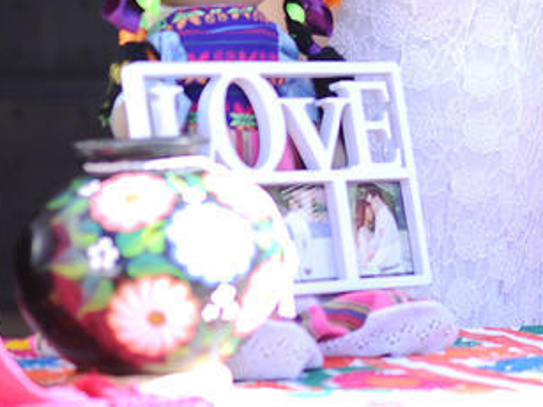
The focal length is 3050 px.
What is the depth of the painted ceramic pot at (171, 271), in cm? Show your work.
Edges: (15, 259), (295, 259)
Physical size ≈ 22.4 cm
Size in the image = 295 - 15 = 280 px
Distance = focal length · physical size / size in the image = 3050 · 22.4 / 280 = 244.0 cm
